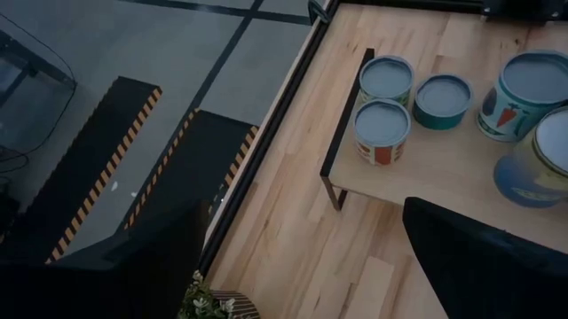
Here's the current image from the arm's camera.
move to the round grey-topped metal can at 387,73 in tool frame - right: 5 inches, then up: 1 inch, then forward: 11 inches
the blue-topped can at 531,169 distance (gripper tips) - 10 inches
